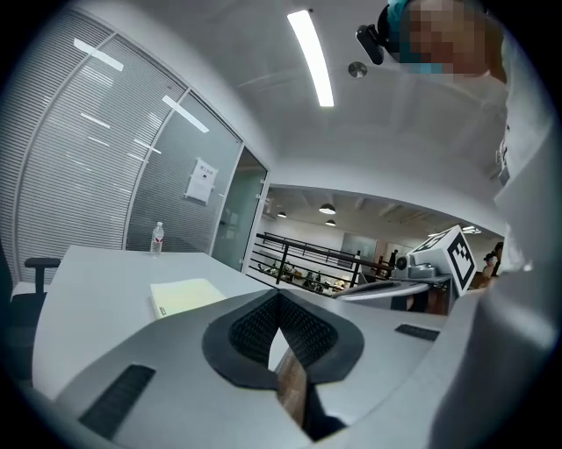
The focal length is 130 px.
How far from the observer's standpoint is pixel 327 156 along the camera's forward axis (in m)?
2.38

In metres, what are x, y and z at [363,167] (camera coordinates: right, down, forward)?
(1.552, -1.084, 2.058)

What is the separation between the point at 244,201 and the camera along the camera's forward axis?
2.40m

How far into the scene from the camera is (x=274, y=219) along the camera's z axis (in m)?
5.68

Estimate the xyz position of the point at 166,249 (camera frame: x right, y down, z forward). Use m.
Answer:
(-1.232, 0.258, 1.197)

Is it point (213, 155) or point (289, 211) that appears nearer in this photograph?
point (213, 155)

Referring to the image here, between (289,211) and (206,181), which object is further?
(289,211)

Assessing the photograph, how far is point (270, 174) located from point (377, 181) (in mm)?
2091

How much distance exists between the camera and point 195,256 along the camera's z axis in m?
0.95

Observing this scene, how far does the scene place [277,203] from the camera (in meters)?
5.40

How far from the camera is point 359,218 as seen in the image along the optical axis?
4.82 metres

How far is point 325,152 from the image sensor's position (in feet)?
7.91

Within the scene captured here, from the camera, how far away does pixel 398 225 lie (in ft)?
13.88

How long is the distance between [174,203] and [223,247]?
119.8 cm

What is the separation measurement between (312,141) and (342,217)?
346.2 centimetres

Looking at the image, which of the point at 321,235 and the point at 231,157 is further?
the point at 321,235

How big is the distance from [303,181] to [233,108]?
1.75 m
